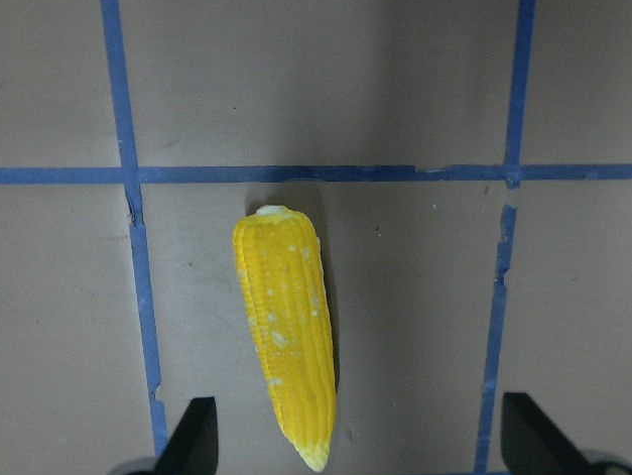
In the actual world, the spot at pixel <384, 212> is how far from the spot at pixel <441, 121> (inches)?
around 2.6 inches

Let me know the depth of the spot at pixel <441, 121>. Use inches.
around 11.3 inches

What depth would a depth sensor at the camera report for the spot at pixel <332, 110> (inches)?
around 11.1 inches

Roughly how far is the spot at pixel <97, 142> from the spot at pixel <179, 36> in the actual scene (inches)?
around 3.1 inches

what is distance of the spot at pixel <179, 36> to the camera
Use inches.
around 10.4 inches

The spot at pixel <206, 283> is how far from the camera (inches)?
around 12.1 inches

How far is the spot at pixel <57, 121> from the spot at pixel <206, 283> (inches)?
around 5.1 inches

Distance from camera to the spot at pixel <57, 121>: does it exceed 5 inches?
yes

